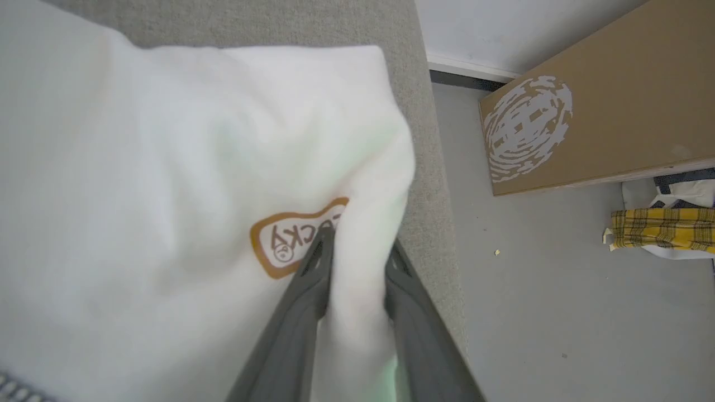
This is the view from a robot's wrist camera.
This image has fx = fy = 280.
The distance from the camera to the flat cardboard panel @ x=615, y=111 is 41.1 cm.
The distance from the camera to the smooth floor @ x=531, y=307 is 62.0 cm.
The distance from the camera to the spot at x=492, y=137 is 62.9 cm.
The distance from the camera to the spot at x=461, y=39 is 49.5 cm.
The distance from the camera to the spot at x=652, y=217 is 70.0 cm.
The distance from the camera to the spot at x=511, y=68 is 59.9 cm.
